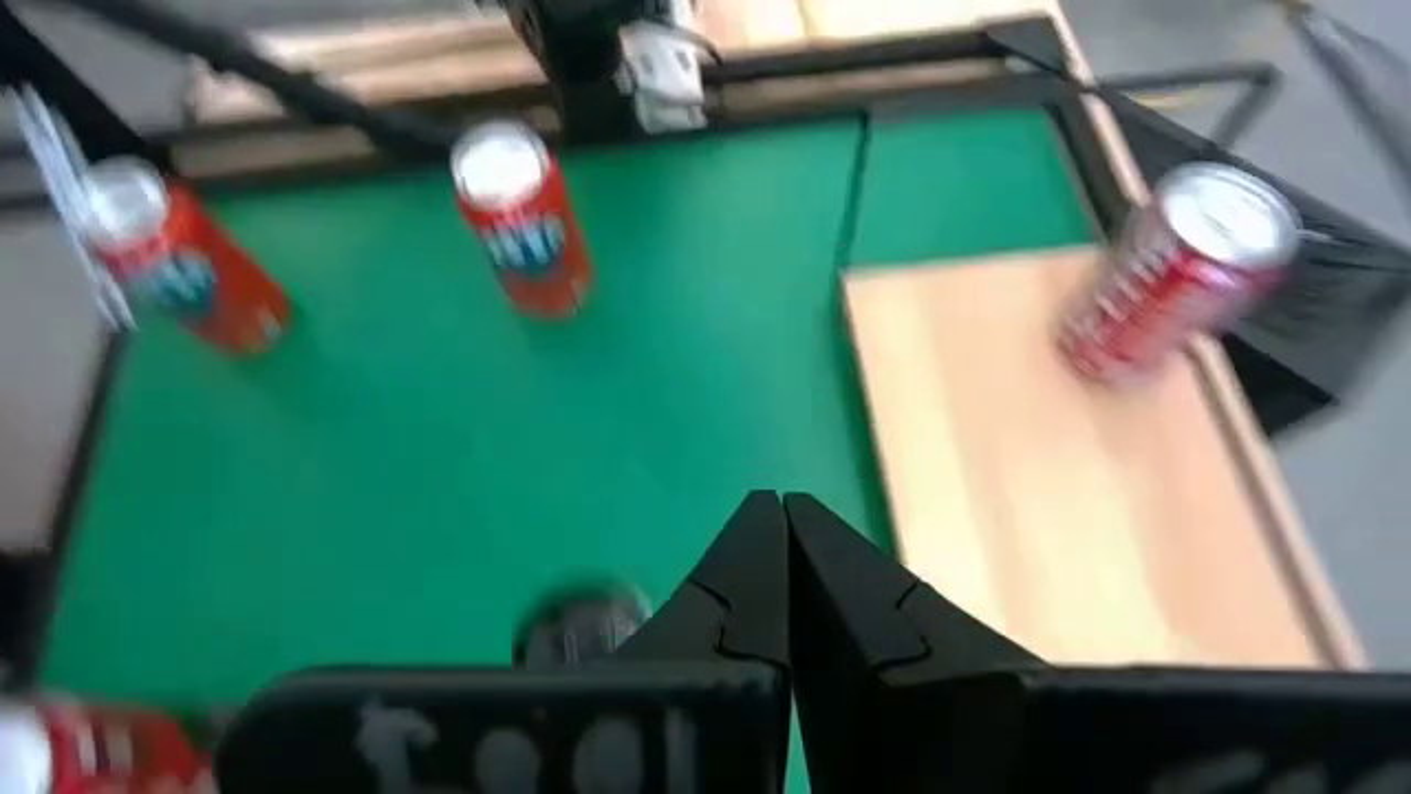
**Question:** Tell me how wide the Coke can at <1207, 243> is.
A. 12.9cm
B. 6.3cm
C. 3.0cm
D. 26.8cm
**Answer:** B

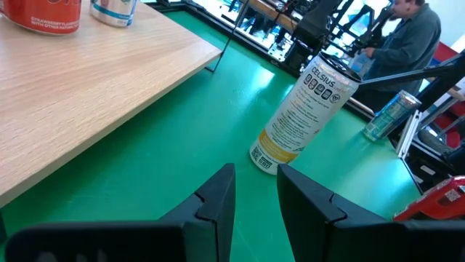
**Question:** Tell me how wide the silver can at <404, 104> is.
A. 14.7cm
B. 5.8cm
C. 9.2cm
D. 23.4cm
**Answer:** B

